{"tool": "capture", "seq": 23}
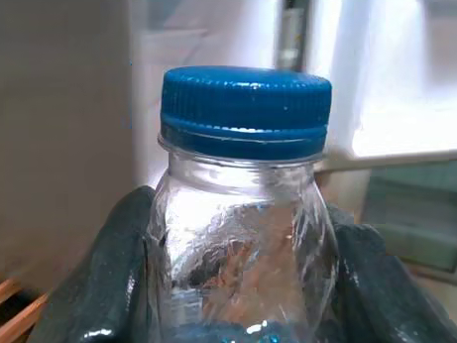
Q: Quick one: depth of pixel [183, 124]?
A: 7.0 centimetres
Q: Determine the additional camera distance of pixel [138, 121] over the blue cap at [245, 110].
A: 18.7 centimetres
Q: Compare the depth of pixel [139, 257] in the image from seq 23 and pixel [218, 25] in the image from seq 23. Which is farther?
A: pixel [218, 25] in the image from seq 23
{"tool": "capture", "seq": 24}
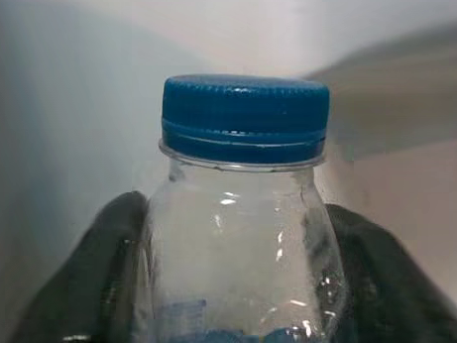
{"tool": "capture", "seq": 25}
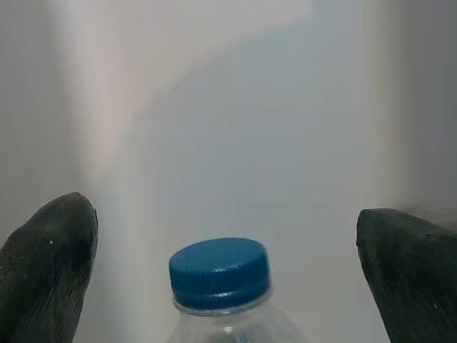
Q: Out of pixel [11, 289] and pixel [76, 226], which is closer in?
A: pixel [11, 289]
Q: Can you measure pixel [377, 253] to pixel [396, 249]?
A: 1.0 centimetres
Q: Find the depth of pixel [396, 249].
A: 8.4 centimetres
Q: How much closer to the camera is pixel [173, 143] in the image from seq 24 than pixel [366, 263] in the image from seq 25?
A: 2.5 centimetres
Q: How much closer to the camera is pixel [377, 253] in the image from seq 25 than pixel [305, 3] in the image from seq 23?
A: 45.1 centimetres
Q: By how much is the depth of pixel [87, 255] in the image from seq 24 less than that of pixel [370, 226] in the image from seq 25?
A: 2.6 centimetres
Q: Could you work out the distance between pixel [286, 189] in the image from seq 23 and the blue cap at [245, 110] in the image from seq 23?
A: 1.7 centimetres
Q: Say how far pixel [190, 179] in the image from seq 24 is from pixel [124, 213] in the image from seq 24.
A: 1.7 centimetres
